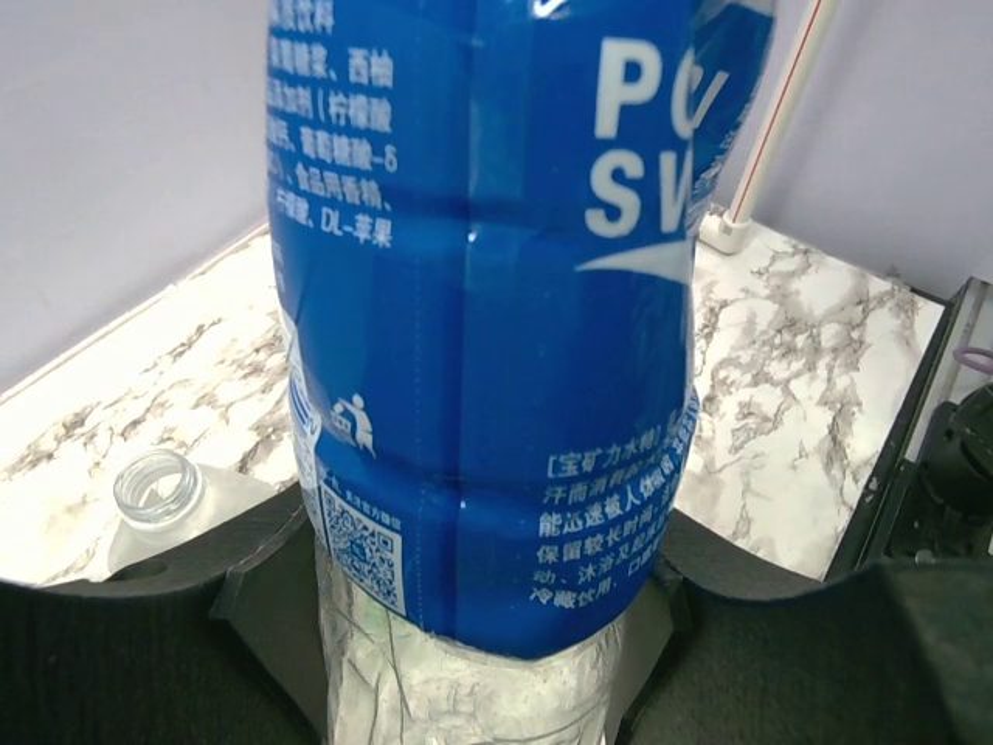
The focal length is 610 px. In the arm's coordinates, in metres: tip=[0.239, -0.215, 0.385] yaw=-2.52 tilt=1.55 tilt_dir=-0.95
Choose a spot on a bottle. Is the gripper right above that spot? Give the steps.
Bottle: at (481, 311)
Going straight down, the gripper lands at: (484, 724)
Gap right in the image ≈ 0.004 m
Gap up in the image ≈ -0.035 m (as if seen from straight overhead; perspective puts the point's pixel above the landing spot)
Image right, in the arm's axes = (cos(yaw), sin(yaw)) = (cos(-2.52), sin(-2.52)) = (-0.813, -0.582)
Image up, in the arm's axes = (-sin(yaw), cos(yaw)) = (0.582, -0.813)
Move = gap right · image right + gap up · image up = 0.004 · (-0.813, -0.582) + (-0.035) · (0.582, -0.813) = (-0.024, 0.026) m
Goal = tip + move = (0.239, -0.215) + (-0.024, 0.026) = (0.215, -0.189) m
Length of the move = √((-0.024)² + 0.026²) = 0.035 m
Lined up (within 0.02 m)? 0.035 ≥ 0.02, so no
